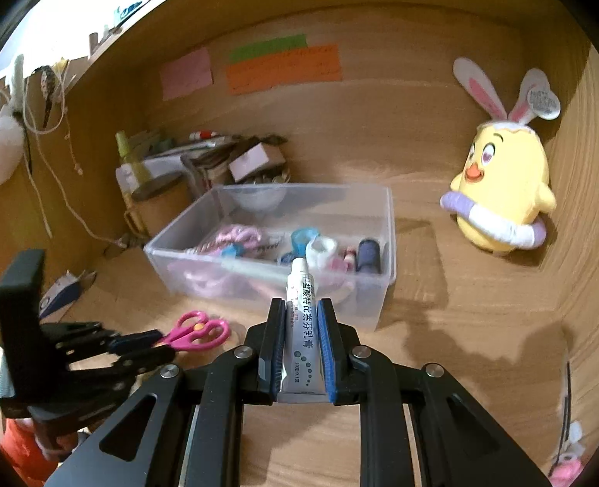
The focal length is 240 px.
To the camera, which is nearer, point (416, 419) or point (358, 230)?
point (416, 419)

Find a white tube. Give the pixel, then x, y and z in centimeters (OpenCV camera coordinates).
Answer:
[302,331], at (0.1, 3.9, 10.1)

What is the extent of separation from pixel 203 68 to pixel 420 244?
0.49m

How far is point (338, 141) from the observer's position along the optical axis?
0.37m

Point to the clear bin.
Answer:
[384,270]

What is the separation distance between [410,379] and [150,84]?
65.5 cm

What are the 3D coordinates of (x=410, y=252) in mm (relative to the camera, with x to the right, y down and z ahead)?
(144, 12, 285)

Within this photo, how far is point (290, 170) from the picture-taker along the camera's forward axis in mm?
433

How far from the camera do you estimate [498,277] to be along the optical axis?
0.723 feet

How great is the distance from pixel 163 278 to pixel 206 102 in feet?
1.15

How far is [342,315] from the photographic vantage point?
0.20 metres

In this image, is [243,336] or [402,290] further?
[402,290]

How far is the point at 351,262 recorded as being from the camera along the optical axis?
0.854 ft

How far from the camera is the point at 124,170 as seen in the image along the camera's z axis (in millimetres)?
321

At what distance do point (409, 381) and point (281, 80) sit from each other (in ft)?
1.40

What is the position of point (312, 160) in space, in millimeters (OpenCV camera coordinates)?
(24, -148, 408)

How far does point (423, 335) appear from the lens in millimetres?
191

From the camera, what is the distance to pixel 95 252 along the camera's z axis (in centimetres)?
37.8

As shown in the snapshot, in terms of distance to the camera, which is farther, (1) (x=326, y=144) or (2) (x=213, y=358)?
(1) (x=326, y=144)
